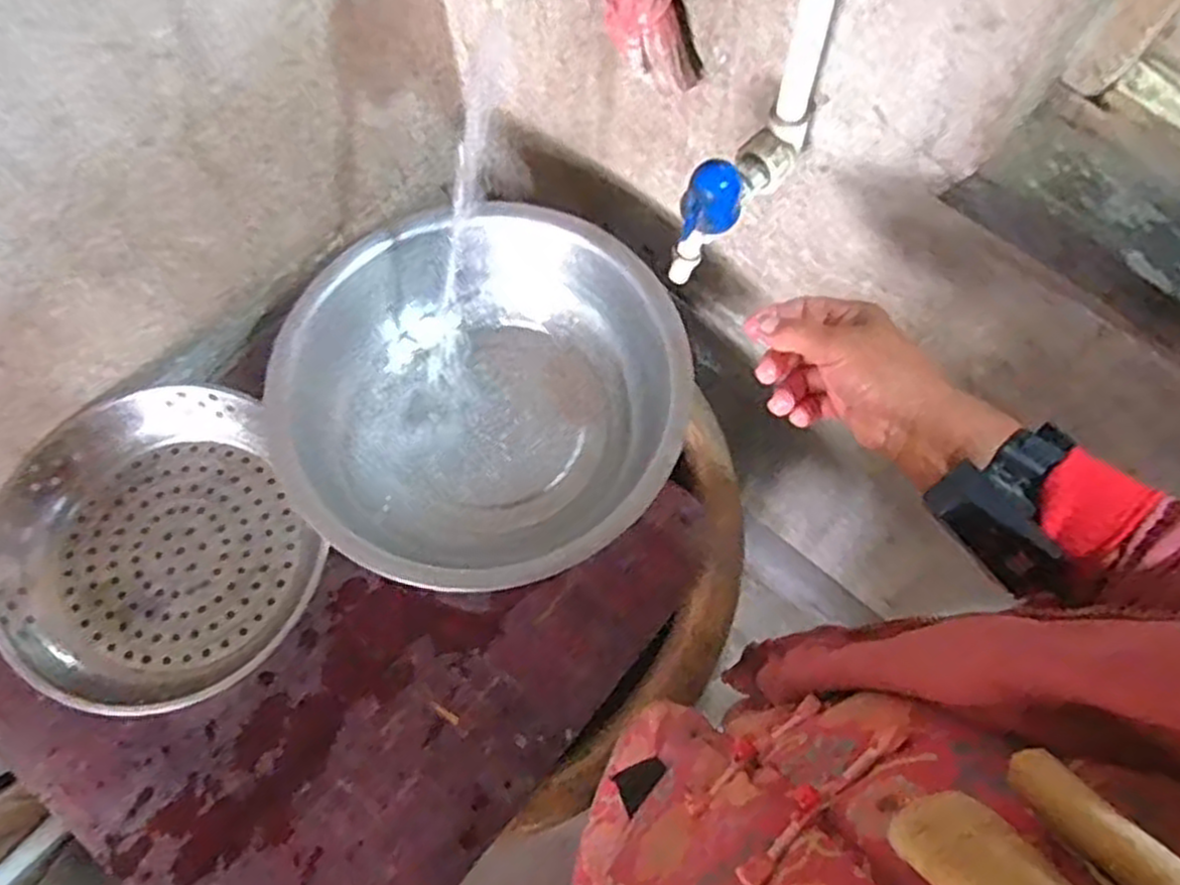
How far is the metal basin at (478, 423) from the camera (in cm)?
75.9
